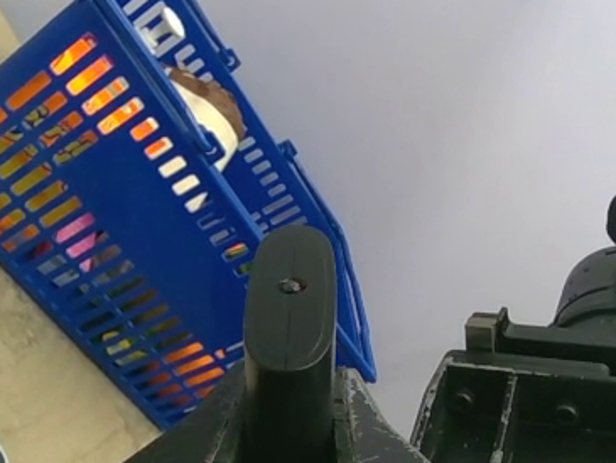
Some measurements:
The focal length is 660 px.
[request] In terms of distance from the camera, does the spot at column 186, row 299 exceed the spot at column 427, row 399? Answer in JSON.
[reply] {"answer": true}
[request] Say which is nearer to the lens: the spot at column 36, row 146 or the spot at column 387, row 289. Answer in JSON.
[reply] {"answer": "spot at column 36, row 146"}
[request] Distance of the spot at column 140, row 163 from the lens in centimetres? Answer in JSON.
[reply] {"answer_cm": 47.8}
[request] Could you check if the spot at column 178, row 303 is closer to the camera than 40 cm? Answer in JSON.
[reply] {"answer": false}
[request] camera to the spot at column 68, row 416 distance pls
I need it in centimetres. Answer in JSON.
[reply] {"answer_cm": 50.8}
